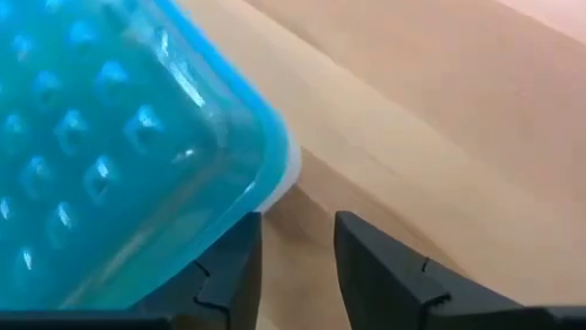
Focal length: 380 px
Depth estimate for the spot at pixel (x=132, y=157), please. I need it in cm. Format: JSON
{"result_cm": 10.6}
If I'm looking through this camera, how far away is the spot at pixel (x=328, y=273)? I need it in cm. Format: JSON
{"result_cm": 13.4}
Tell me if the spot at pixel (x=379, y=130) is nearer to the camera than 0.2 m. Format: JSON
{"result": true}
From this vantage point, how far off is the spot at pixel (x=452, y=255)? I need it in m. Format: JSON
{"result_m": 0.122}
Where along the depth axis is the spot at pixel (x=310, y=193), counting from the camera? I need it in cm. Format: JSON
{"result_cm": 13.8}
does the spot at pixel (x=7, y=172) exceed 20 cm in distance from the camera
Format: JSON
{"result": false}
